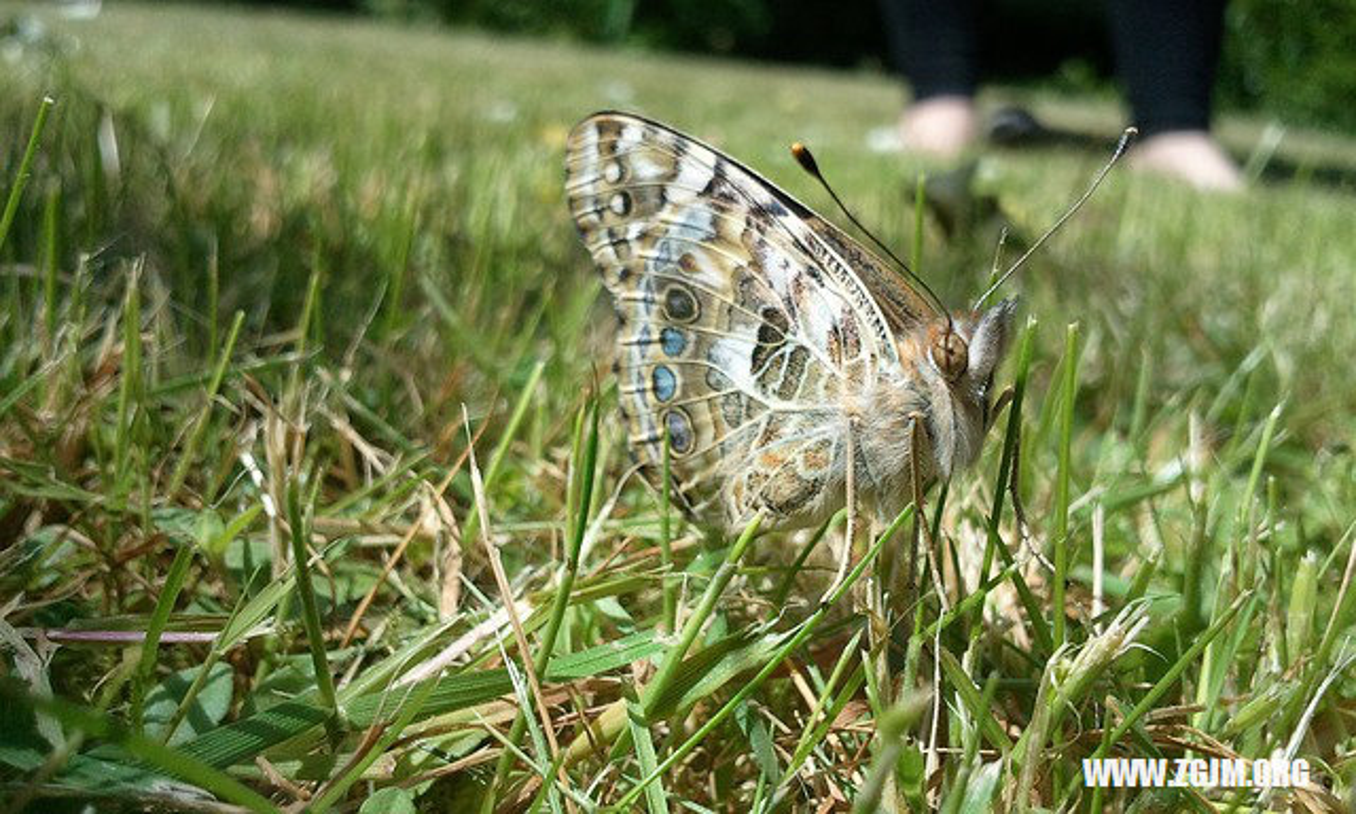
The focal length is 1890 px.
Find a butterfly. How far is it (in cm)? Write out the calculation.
Pixel: (770, 338)
Endpoints: (566, 160), (943, 478)
Size in pixels = sqrt((943 - 566)^2 + (478 - 160)^2) = 493 px
Actual size ≈ 3.3 cm
Depth = focal length * actual size / size in pixels = 1890 * 3.3 / 493 = 12.7 cm
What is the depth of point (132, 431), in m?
0.12
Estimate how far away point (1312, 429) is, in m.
0.17
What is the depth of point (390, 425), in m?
0.14
